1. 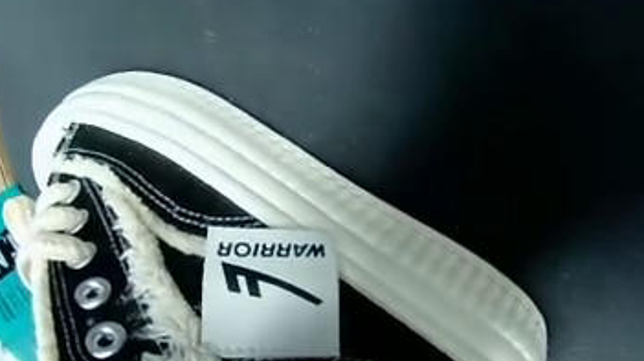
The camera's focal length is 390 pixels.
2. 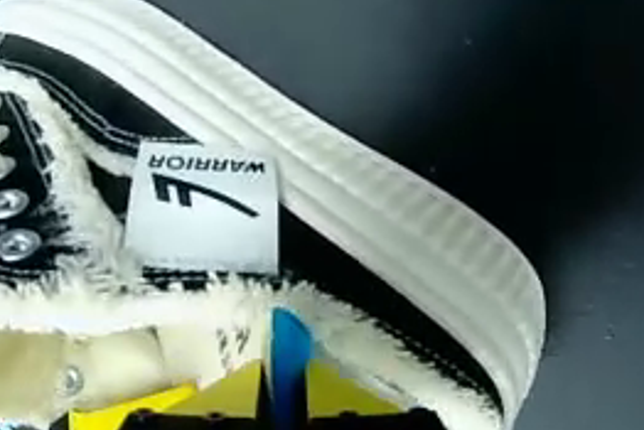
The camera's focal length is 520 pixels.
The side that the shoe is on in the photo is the left.
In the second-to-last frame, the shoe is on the left.
